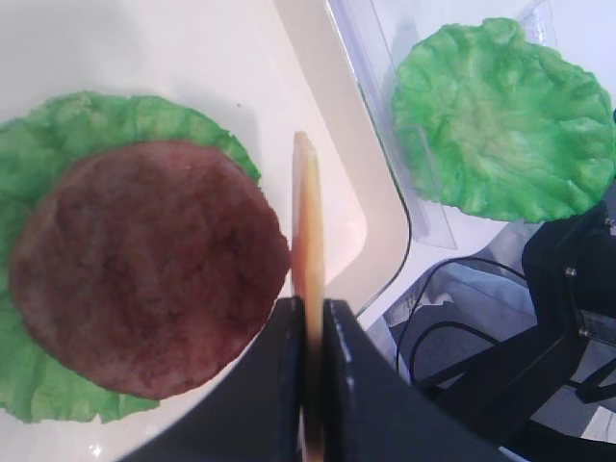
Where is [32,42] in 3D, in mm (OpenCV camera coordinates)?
(-94, -57, 161)

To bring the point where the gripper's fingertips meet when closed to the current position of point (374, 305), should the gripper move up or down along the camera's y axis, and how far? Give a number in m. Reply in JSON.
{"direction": "down", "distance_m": 0.025}

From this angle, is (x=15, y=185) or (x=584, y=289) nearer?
(x=15, y=185)

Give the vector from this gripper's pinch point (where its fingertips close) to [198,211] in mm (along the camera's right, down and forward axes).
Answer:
(-39, -27, 40)

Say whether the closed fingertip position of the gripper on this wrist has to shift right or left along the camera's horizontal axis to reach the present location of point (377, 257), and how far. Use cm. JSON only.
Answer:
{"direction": "right", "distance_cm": 3.7}

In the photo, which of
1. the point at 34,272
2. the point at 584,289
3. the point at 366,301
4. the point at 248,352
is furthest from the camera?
the point at 584,289

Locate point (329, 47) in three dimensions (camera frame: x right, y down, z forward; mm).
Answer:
(9, -72, 210)

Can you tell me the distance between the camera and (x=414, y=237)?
0.28 meters

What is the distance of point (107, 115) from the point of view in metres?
0.16

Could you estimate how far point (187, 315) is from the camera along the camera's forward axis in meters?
0.17

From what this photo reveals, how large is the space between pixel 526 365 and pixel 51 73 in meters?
0.41

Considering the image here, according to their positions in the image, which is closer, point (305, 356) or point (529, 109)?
point (305, 356)

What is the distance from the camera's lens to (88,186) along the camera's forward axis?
140 millimetres

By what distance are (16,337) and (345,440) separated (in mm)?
135

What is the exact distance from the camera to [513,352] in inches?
16.72

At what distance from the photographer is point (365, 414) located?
0.226ft

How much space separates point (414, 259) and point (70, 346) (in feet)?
0.67

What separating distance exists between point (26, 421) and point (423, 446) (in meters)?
0.15

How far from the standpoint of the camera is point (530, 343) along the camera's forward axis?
41.9cm

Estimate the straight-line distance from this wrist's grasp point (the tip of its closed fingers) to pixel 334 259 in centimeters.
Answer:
13.6

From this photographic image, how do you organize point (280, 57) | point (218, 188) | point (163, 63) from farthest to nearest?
point (280, 57) → point (163, 63) → point (218, 188)

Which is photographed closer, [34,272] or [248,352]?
[248,352]

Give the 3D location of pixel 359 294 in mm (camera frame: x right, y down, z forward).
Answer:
(27, 45, 250)

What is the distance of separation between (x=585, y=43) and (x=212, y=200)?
0.35 metres

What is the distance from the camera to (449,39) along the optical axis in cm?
22.9

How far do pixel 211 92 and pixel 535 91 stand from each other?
14.6cm

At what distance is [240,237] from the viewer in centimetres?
17.2
